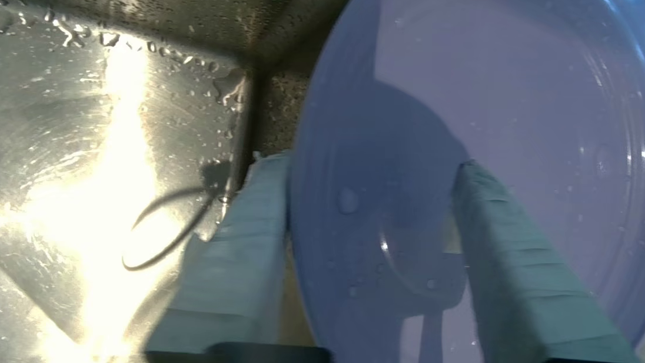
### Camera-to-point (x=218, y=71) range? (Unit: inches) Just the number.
12.4

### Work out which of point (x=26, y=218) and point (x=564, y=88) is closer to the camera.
point (x=564, y=88)

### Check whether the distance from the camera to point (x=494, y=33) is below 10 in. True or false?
true

